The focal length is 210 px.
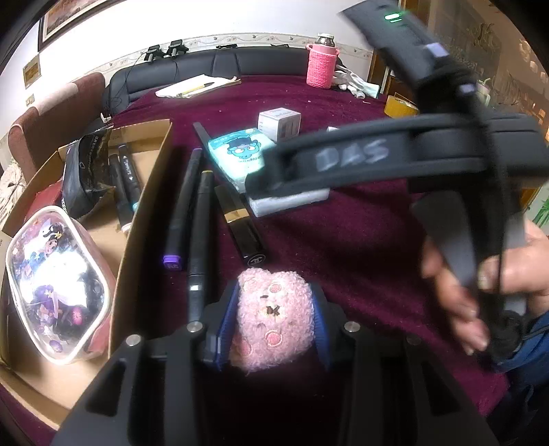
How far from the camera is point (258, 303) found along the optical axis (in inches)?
3.81

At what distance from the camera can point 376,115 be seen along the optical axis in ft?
1.328

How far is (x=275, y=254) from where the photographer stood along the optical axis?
0.487 ft

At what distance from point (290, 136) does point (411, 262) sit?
0.209 meters

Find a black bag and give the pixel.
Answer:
(86, 172)

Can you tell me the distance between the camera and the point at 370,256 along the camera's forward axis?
150mm

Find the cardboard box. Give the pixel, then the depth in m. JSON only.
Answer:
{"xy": [140, 214], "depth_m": 0.124}

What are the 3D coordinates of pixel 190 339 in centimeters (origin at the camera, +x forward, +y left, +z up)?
(6.6, 3.1, -4.0)

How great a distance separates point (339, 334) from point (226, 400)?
7.2 cm

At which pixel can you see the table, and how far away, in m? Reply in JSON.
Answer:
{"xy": [360, 240], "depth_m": 0.160}

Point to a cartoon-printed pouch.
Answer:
[55,295]

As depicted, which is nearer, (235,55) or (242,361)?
(242,361)

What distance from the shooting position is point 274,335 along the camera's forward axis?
8.9cm

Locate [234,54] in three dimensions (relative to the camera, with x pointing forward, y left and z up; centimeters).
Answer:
(103.7, 26.9, 120.1)

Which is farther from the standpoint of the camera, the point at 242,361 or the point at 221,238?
the point at 221,238

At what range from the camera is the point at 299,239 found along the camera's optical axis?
0.517 feet

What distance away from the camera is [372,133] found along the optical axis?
0.197ft

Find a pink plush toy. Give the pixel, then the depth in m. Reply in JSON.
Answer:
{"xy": [275, 319], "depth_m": 0.092}

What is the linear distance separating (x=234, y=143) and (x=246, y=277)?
132 millimetres

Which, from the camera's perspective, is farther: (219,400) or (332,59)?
(332,59)

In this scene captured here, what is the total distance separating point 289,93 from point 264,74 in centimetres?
105.0

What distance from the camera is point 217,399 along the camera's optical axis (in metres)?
0.083
